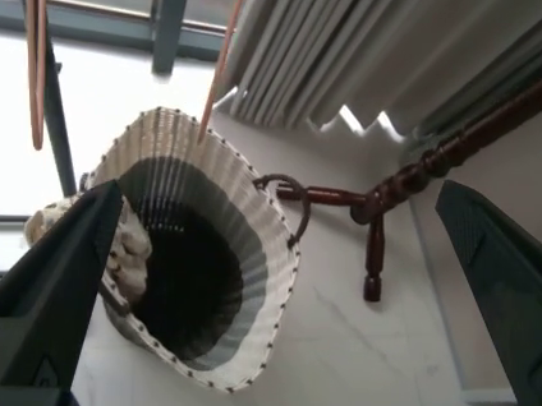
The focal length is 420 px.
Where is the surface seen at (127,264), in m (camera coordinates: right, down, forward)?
(-0.261, 0.112, 0.736)

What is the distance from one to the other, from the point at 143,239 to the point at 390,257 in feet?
2.896

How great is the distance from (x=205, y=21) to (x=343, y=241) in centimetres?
87.3

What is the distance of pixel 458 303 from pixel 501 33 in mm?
804

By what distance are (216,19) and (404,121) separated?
77.3 centimetres

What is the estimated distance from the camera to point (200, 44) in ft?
4.568

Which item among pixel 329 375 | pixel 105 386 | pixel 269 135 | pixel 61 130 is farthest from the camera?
pixel 269 135

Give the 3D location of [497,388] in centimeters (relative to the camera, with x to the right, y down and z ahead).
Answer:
(64.8, 53.3, 121.2)

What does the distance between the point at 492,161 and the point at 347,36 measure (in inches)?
23.90

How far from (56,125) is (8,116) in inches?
30.20

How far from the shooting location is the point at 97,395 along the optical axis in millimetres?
958

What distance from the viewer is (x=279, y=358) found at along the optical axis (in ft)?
3.770

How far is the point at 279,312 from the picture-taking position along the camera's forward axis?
724 mm

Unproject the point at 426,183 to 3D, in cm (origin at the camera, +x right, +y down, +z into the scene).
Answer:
(38.9, -5.0, 106.4)

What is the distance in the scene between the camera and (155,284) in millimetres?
1093

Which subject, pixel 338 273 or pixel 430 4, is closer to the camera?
pixel 430 4

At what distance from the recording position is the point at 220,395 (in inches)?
41.52

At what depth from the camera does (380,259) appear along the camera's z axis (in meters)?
1.279

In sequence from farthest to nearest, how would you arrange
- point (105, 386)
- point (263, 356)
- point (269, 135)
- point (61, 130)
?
point (269, 135)
point (105, 386)
point (263, 356)
point (61, 130)

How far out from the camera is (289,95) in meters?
1.303

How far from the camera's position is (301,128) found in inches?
58.36

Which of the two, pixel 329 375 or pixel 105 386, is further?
pixel 329 375
